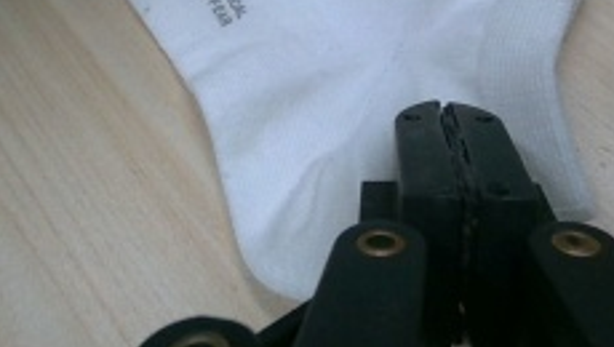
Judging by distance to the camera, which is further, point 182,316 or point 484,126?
point 182,316

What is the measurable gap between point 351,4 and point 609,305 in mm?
80

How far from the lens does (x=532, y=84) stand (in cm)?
9.4

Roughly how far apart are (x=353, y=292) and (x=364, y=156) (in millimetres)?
37

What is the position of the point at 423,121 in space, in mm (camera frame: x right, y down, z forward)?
(19, -8, 93)

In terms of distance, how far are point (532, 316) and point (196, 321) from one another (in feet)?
0.129

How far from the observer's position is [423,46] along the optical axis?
0.346 feet

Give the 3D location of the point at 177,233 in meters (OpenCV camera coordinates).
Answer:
(-0.025, 0.012, 0.122)

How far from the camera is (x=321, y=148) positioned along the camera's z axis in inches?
3.98

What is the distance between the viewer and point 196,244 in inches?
4.75

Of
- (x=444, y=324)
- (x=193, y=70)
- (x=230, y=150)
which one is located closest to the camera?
(x=444, y=324)

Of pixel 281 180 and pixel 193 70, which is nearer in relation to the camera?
pixel 281 180

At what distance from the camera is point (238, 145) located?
108 mm

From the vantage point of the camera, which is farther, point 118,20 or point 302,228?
point 118,20

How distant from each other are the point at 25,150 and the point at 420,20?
9.1cm

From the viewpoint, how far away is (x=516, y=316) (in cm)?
7.6

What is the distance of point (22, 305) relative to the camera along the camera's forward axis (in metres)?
0.124

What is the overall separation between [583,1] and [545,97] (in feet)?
0.145

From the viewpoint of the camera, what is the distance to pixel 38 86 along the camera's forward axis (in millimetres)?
143

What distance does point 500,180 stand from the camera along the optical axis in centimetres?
7.6

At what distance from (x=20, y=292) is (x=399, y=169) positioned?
84 mm

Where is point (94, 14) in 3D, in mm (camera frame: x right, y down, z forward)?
(-52, -40, 148)

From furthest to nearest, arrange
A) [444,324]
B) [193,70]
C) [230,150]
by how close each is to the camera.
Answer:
[193,70]
[230,150]
[444,324]
